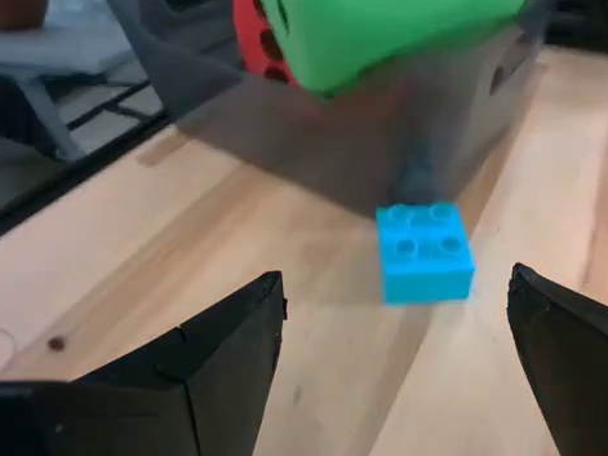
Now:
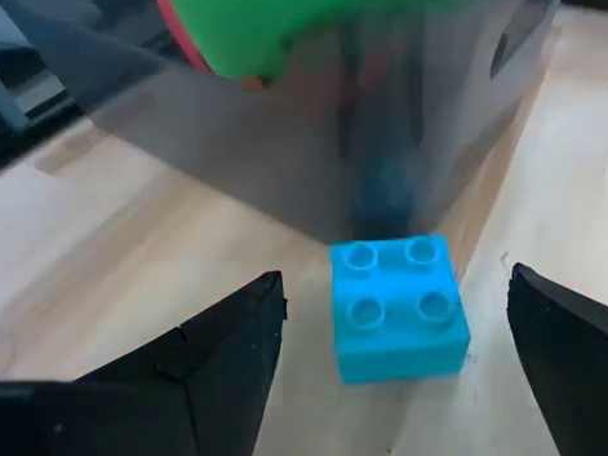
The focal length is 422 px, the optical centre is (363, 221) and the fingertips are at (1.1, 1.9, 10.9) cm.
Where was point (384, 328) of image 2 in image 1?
[417, 258]
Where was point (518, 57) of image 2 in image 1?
[509, 85]
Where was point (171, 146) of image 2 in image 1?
[248, 144]
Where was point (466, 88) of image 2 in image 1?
[472, 105]
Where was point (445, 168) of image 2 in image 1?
[457, 160]
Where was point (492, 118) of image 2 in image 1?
[490, 129]
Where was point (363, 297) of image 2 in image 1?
[402, 239]
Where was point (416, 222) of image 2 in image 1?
[436, 198]
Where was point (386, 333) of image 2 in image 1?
[419, 261]
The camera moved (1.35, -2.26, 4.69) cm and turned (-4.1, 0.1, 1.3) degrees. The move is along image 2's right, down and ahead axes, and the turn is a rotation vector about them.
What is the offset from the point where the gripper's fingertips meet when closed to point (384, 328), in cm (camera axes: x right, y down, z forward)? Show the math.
Same point in image 1: (417, 258)
Lens distortion: small
Without the rotation = (417, 258) rotated by (4.1, -0.1, -1.3) degrees = (417, 226)
Shift in y = 226 − 328 = -102 px
Pixels from centre = 226 − 221 = 5 px
Depth = (focal length × move down − pixels from centre × move ahead) ÷ shift = (422 × (-2.26) − 5 × 4.69) ÷ (-102) = (-953.72 − 23.45) ÷ (-102) = -977.17 ÷ (-102) = 9.6 cm
Right of the camera = (x − centre x) × depth ÷ focal length = (384 − 363) × 9.6 ÷ 422 = 0.5 cm
Down from the camera = (y − centre y) × depth ÷ focal length = (328 − 221) × 9.6 ÷ 422 = 2.4 cm
Offset = (right, down, depth) − fingertips = (0.5, 2.4, 9.6) − (1.1, 1.9, 10.9) = (-0.6, 0.5, -1.3) cm
Is that point where the fingertips would close? yes
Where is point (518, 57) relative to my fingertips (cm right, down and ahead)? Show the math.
Same point in image 1: (509, 85)
Lens distortion: small, but the parallax is too slight for a reliable depth
Estimated depth ≈ 14.1 cm
Right of the camera = (x − centre x) × depth ÷ focal length = (518 − 363) × 14.1 ÷ 422 = 5.2 cm
Down from the camera = (y − centre y) × depth ÷ focal length = (57 − 221) × 14.1 ÷ 422 = -5.5 cm
Offset = (right, down, depth) − fingertips = (5.2, -5.5, 14.1) − (1.1, 1.9, 10.9) = (4.1, -7.4, 3.2) cm
Is that point where the fingertips would close? no
